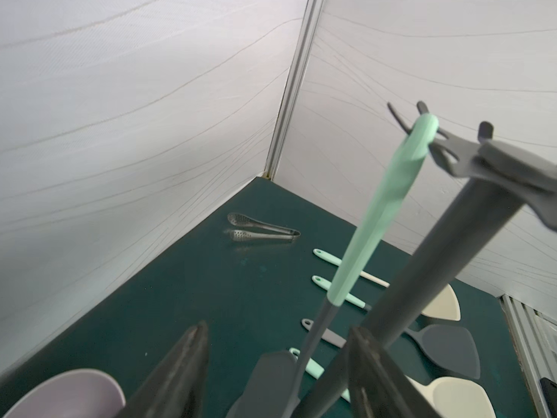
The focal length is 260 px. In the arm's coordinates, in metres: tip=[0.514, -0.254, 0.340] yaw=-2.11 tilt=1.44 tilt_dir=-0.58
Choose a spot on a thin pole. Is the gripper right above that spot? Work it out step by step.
Thin pole: pixel (469, 245)
Where the gripper would land: below the image
Offset right in the image ≈ 0.066 m
Offset up in the image ≈ 0.021 m
Image right, in the arm's axes = (cos(yaw), sin(yaw)) = (cos(-2.11), sin(-2.11)) = (-0.513, -0.858)
Image up, in the arm's axes = (-sin(yaw), cos(yaw)) = (0.858, -0.513)
Move = offset right × image right + offset up × image up = 0.066 × (-0.513, -0.858) + 0.021 × (0.858, -0.513) = (-0.016, -0.067) m
New position = tip + move = (0.514, -0.254) + (-0.016, -0.067) = (0.498, -0.321) m
Length of the move = √((-0.016)² + (-0.067)²) = 0.069 m
Lined up (within 0.02 m)? 0.069 ≥ 0.02, so no
